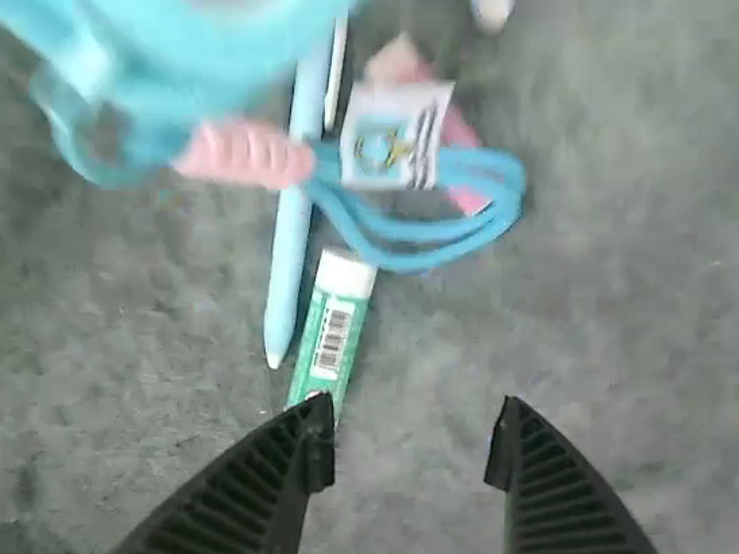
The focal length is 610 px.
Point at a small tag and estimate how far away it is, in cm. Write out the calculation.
Position in the image: (386, 136)
Edges: (396, 85), (396, 189)
Size in the image = 189 − 85 = 104 px
Actual size ≈ 3.4 cm
Depth = focal length × actual size ÷ size in the image = 610 × 3.4 ÷ 104 = 19.9 cm
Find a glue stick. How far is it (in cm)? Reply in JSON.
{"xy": [327, 333], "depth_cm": 22.6}
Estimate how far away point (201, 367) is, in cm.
22.9
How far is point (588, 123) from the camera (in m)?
0.217
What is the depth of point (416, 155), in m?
0.211
